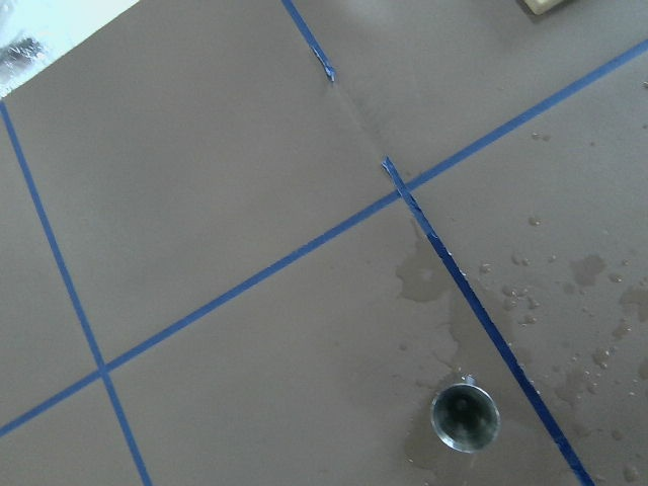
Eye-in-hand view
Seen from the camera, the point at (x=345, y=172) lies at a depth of 51 cm.
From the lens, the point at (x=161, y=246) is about 55 cm away.
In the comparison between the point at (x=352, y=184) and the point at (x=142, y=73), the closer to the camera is the point at (x=352, y=184).
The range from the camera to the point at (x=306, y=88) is 54 cm.
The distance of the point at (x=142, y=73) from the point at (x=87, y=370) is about 37 cm.
